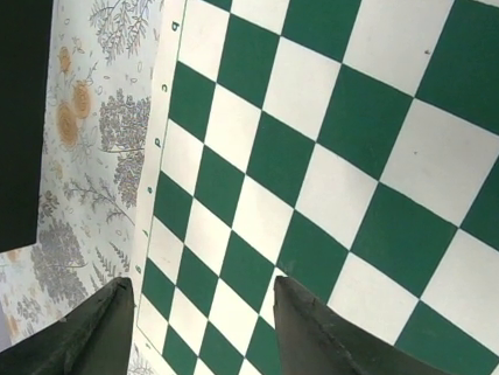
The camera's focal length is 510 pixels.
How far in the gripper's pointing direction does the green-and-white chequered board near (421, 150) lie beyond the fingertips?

Approximately 6.6 cm

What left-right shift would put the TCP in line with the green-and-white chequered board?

Right: 8.5 cm

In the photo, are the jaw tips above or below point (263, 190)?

Below

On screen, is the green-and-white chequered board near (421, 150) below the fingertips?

No

